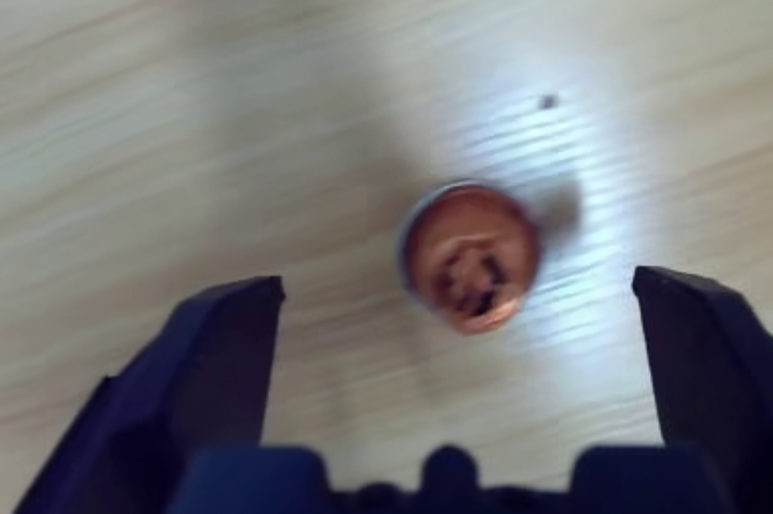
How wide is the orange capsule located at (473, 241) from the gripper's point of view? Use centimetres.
About 3.4 cm
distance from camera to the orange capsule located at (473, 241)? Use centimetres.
About 13.5 cm
